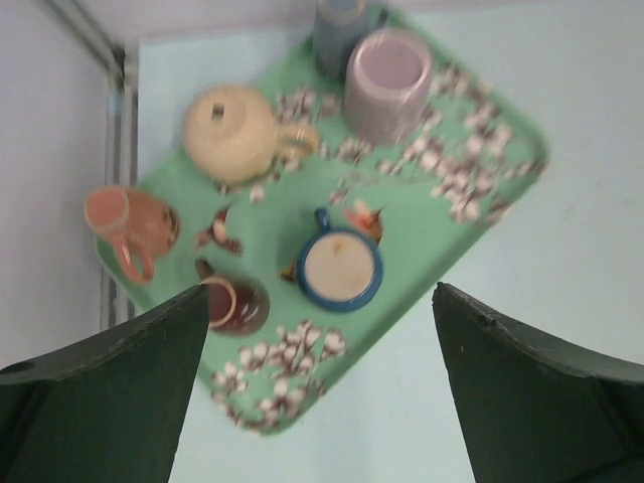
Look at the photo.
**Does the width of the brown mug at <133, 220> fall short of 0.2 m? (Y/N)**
Y

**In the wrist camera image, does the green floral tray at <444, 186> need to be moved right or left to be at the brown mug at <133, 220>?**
left

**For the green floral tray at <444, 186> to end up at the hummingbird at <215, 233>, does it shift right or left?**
left

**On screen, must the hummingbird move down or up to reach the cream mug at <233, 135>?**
up

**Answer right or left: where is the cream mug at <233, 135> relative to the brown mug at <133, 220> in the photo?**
right

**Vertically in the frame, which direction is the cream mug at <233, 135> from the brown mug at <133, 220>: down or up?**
up

